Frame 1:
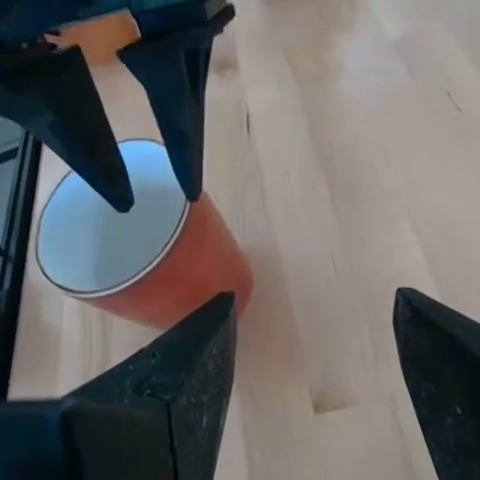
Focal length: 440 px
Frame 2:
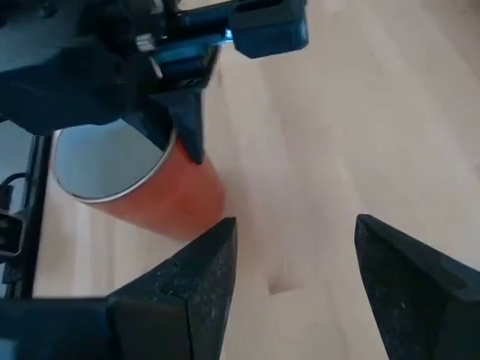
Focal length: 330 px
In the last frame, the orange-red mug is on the left.
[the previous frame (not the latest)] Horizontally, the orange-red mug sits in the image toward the left.
